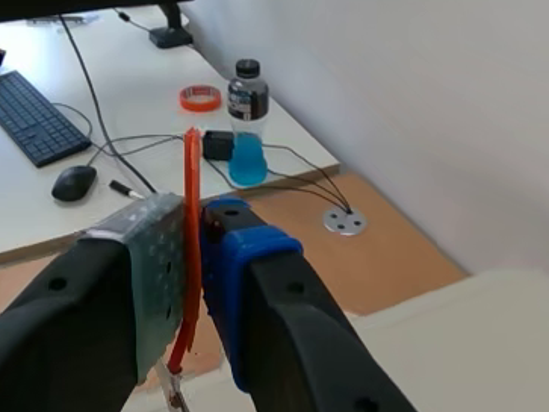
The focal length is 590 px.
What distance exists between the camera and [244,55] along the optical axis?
1.43 m

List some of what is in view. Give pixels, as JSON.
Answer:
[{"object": "thin orange handle", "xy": [192, 194]}]

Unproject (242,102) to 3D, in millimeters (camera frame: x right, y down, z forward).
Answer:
(-52, -168, 958)

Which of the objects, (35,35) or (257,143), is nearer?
(257,143)

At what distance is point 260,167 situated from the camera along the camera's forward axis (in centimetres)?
106.1

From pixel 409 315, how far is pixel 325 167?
585mm

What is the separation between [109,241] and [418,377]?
448 mm

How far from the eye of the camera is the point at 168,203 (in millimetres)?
118

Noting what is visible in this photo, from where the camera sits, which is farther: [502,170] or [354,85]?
[354,85]

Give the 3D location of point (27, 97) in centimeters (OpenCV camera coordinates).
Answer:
(-53.1, -23.3, 125.3)

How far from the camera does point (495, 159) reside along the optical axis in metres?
0.81

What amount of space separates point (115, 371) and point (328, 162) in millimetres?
1035

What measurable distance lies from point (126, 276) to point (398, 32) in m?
0.89

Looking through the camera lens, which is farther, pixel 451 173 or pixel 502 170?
pixel 451 173

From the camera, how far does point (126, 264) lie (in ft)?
0.33

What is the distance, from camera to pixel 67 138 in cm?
113.1

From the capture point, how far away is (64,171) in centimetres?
102.6

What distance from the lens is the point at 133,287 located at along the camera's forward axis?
102 millimetres
